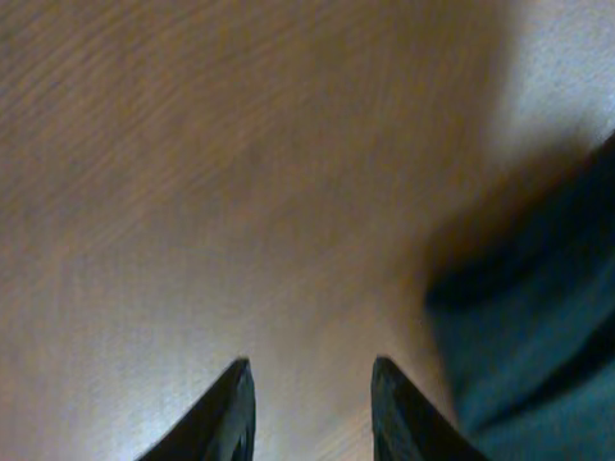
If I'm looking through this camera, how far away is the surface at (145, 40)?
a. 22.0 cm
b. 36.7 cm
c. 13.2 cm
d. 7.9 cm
c. 13.2 cm
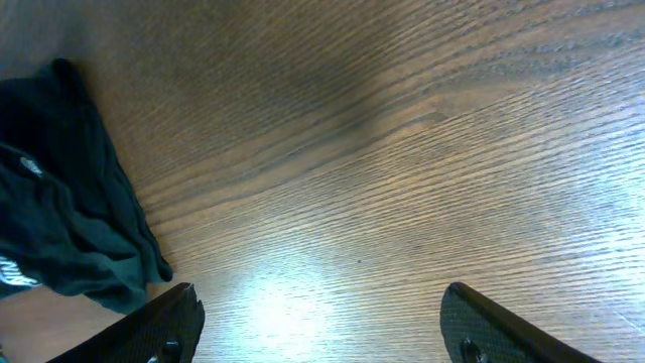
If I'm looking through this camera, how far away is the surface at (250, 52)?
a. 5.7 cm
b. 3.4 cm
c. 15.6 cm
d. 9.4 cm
c. 15.6 cm
